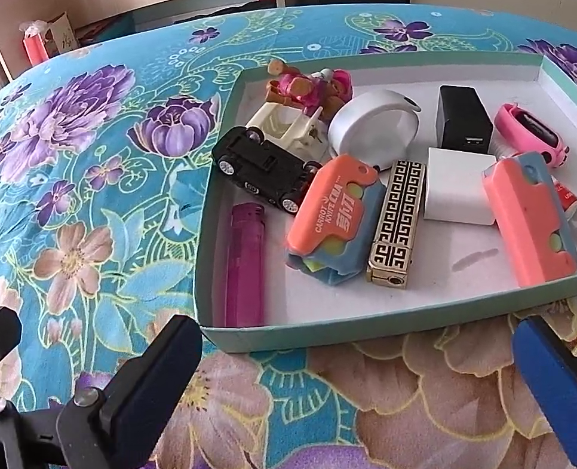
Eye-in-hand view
**What is the depth value of the point at (206, 106) (inches)? Answer in JSON.**
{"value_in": 12.7}

**Can you tell if the point at (432, 284) is more than 4 inches away from the camera? Answer in JSON.**
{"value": true}

**For the log: distance between the point at (61, 385) and the point at (236, 439) (inches)? Answer in JSON.**
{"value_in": 4.5}

